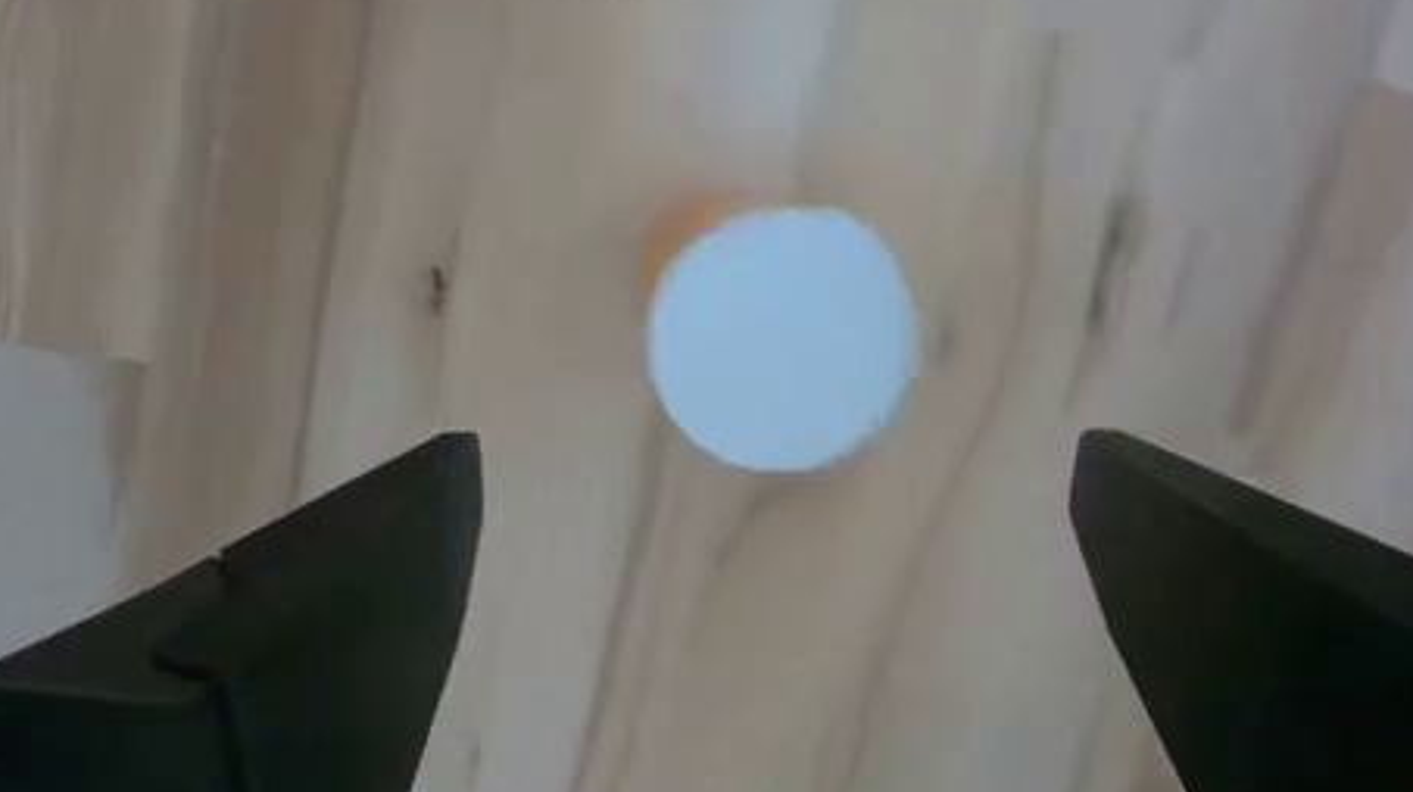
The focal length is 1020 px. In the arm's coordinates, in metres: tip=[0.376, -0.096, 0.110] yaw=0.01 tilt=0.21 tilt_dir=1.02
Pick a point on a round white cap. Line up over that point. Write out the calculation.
Round white cap: pixel (778, 338)
Where the gripper would land: (706, 347)
Error right in the picture ≈ 0.012 m
Error up in the picture ≈ 0.001 m
Picture right, in the arm's axes = (cos(yaw), sin(yaw)) = (cos(0.01), sin(0.01)) = (1.000, 0.010)
Picture up, in the arm's axes = (-sin(yaw), cos(yaw)) = (-0.010, 1.000)
Move = error right × picture right + error up × picture up = 0.012 × (1.000, 0.010) + 0.001 × (-0.010, 1.000) = (0.012, 0.001) m
Goal = tip + move = (0.376, -0.096) + (0.012, 0.001) = (0.388, -0.095) m
Length of the move = √(0.012² + 0.001²) = 0.012 m
Lined up to begin with (within 0.02 m)? 0.012 < 0.02, so yes
